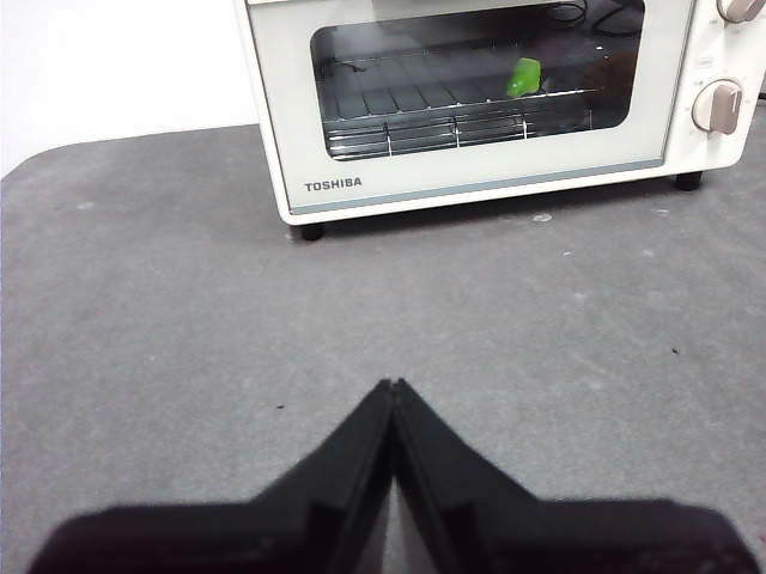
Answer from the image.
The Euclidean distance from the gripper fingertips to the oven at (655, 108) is 36.9 centimetres.
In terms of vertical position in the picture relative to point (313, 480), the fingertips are further up.
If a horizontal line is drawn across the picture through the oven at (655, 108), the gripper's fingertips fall below it.
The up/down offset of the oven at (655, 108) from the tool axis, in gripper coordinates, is 5.5 centimetres up.
